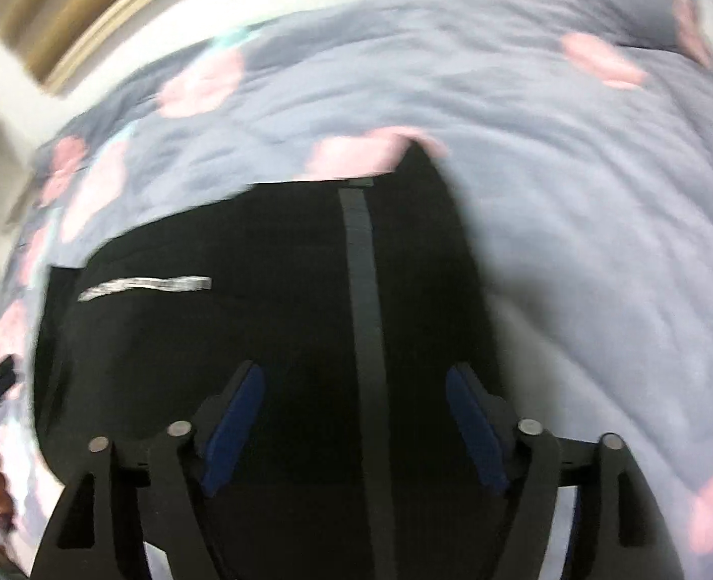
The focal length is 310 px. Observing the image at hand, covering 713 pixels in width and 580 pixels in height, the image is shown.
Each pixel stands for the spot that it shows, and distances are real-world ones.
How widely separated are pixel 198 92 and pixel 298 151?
370 mm

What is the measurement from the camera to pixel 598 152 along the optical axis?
25.1cm

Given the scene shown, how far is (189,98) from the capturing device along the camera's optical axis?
48.5 cm

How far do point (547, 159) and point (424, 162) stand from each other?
0.455ft

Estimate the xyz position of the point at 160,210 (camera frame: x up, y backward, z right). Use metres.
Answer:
(0.117, -0.387, -0.295)

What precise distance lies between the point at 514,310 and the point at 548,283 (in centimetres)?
4.2

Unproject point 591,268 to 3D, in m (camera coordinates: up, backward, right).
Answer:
(0.018, -0.221, 0.213)

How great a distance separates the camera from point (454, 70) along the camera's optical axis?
0.33 m

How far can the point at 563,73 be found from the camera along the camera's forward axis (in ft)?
0.95

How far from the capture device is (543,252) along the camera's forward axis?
0.791ft

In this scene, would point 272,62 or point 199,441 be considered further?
point 272,62

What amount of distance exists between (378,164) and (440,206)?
0.317 ft

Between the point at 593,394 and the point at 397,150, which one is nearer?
the point at 593,394

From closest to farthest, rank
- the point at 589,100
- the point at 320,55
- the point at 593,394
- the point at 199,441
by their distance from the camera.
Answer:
the point at 199,441
the point at 593,394
the point at 589,100
the point at 320,55

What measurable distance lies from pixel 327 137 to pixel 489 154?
19.5 cm

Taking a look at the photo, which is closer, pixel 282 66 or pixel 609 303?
pixel 609 303

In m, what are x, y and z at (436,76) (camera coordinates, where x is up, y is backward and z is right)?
(0.289, -0.338, 0.109)

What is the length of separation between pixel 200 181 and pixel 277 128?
5.18 inches

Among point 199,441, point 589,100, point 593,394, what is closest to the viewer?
point 199,441

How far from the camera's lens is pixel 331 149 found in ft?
1.11

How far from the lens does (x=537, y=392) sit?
0.20m

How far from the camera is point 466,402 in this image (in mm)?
90

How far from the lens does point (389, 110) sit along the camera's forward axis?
1.107 feet
